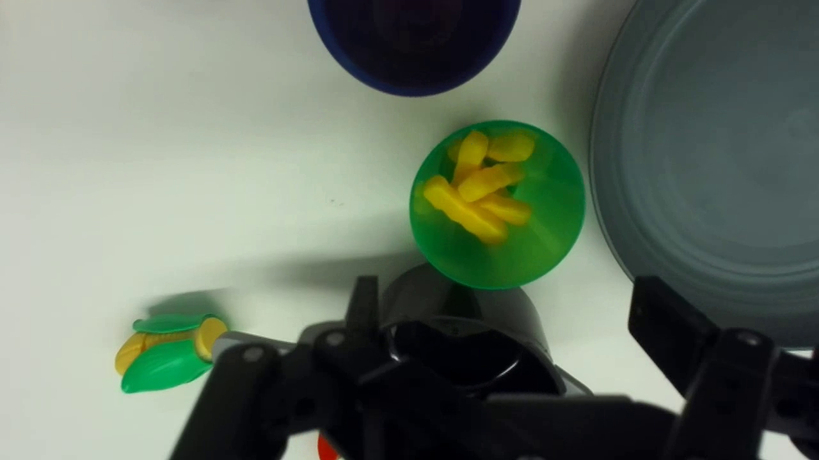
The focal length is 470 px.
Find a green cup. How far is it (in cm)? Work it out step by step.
Position in the image: (487, 267)
Edge pixels: (410, 205), (585, 205)
Size in pixels = 585 − 410 = 175 px
Physical size ≈ 7.9 cm
Depth = focal length × physical size / size in pixels = 470 × 7.9 / 175 = 21.2 cm
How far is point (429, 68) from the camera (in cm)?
20.8
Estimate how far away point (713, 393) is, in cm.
8.8
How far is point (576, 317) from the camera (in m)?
0.31
